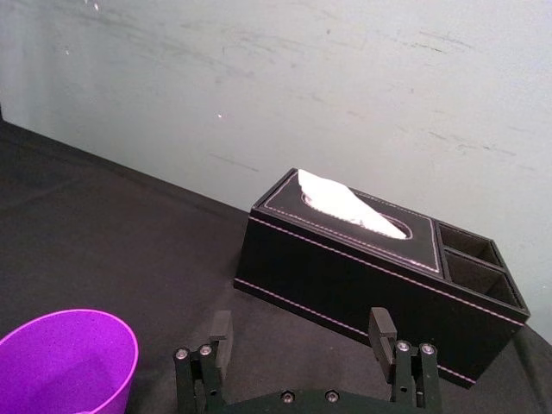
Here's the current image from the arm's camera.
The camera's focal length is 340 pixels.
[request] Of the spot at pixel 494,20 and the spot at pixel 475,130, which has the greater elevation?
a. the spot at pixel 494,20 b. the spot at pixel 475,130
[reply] a
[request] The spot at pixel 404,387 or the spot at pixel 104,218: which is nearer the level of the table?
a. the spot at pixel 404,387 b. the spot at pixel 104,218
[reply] b
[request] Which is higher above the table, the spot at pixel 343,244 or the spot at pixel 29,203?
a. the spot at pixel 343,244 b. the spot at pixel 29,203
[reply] a
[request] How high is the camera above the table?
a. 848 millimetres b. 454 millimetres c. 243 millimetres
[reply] c
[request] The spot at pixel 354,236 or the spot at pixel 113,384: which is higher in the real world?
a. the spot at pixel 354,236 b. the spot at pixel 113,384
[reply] a
